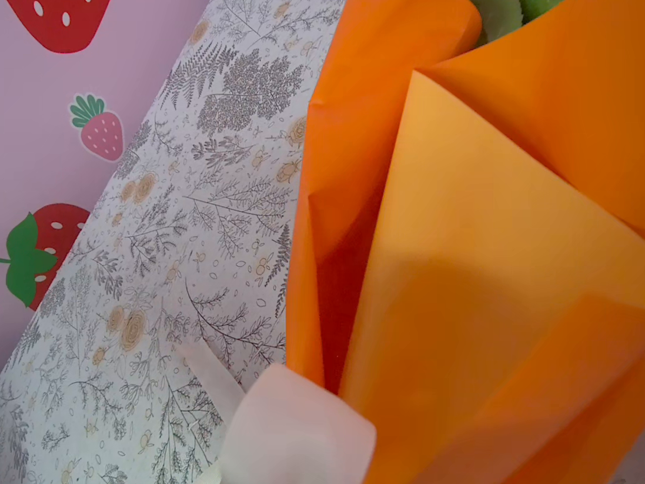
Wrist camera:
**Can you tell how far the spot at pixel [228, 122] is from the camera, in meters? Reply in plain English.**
The estimated depth of the spot at pixel [228, 122] from the camera is 0.43 meters.

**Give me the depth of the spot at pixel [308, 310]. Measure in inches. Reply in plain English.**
In this image, the depth of the spot at pixel [308, 310] is roughly 6 inches.

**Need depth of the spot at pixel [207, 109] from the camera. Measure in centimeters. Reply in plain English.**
The estimated depth of the spot at pixel [207, 109] from the camera is 46 centimeters.

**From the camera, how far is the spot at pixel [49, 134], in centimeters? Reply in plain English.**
The estimated depth of the spot at pixel [49, 134] from the camera is 54 centimeters.

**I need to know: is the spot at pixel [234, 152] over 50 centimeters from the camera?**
no

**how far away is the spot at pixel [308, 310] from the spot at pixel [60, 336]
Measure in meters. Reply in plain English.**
Straight-line distance, the spot at pixel [60, 336] to the spot at pixel [308, 310]: 0.43 meters.

